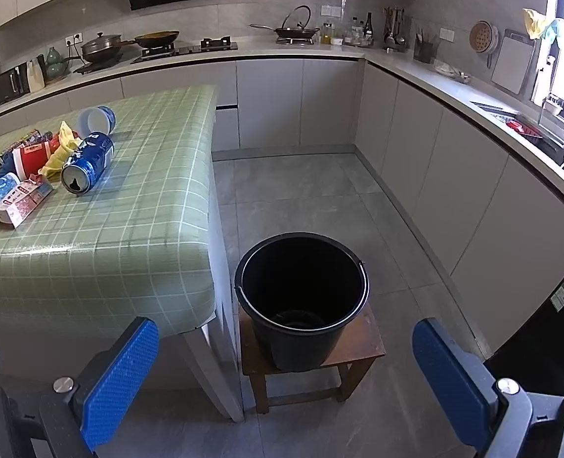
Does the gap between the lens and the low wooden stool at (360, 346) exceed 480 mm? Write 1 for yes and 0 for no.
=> 1
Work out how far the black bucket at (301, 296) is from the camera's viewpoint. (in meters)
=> 0.712
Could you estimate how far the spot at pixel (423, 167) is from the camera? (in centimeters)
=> 138.5
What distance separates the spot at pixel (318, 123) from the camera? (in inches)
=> 81.2
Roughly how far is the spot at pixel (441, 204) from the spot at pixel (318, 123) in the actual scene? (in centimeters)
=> 111.7
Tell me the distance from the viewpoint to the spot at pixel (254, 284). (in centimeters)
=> 59.8
